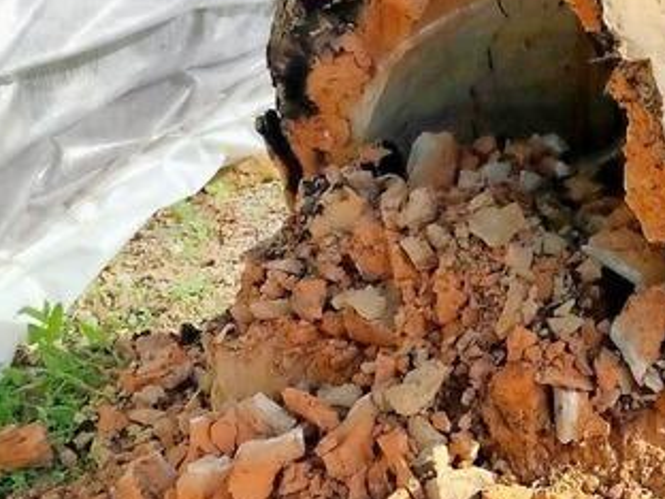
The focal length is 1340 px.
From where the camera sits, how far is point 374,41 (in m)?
2.52

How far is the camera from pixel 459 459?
7.37 feet

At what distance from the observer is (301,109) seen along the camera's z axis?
2652mm

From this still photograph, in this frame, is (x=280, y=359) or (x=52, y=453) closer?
(x=280, y=359)

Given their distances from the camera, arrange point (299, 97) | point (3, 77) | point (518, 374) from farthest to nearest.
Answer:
point (3, 77)
point (299, 97)
point (518, 374)

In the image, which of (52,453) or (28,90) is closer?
(52,453)

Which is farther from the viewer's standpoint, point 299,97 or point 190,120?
point 190,120

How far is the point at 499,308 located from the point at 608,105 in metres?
0.71

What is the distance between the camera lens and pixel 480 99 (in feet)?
9.20

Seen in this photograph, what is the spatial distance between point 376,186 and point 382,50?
26 cm

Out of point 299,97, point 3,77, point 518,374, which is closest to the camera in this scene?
point 518,374

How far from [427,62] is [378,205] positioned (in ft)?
1.09

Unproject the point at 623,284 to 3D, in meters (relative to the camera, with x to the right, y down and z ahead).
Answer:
(0.50, 0.06, 2.29)

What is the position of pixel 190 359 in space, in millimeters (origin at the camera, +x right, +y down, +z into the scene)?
(-314, 245, 3029)

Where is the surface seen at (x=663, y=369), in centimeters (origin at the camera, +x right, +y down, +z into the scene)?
(55, 20, 220)

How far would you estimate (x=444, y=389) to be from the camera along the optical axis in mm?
2320

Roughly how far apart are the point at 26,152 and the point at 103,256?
35 centimetres

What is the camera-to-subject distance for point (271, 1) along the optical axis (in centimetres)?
436

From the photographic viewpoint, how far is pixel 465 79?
9.06 feet

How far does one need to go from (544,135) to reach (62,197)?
166cm

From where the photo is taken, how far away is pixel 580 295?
89.9 inches

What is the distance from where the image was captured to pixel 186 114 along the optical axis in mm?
4236

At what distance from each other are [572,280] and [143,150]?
2106 millimetres
